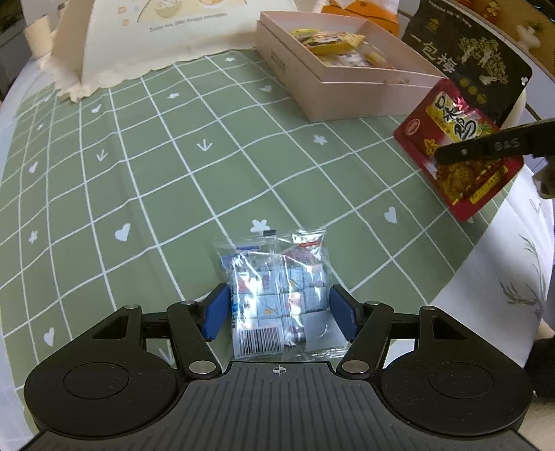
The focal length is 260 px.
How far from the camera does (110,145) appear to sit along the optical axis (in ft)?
0.71

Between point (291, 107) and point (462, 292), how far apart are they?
0.25 metres

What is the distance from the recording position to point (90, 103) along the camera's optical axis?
247mm

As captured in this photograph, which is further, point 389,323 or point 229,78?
point 229,78

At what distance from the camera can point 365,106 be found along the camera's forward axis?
251 mm

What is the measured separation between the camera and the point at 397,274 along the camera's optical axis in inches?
7.13

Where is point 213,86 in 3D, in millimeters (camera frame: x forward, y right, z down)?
(268, -76, -169)

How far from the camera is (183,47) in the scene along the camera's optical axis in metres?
0.29

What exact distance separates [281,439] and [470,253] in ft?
0.80

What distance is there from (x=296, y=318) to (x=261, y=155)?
0.14 m

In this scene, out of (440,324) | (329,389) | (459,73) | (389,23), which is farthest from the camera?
(389,23)

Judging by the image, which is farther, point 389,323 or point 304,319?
point 304,319

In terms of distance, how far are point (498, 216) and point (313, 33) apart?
333 mm

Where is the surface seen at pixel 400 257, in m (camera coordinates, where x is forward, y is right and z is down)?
(0.188, 0.097, 0.022)

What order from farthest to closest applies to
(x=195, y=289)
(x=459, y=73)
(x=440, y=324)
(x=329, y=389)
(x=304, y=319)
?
(x=459, y=73) → (x=195, y=289) → (x=304, y=319) → (x=440, y=324) → (x=329, y=389)

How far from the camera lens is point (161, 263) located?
16.8 centimetres

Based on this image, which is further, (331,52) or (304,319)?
(331,52)

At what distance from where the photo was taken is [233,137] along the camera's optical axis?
229 millimetres

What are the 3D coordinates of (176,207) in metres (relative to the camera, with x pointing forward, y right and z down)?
(0.191, -0.079, -0.017)

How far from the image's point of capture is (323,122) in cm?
25.4

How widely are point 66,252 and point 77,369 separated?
163 millimetres

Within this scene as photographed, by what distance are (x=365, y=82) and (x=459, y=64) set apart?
9.23 inches

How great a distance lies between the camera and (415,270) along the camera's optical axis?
18.5cm
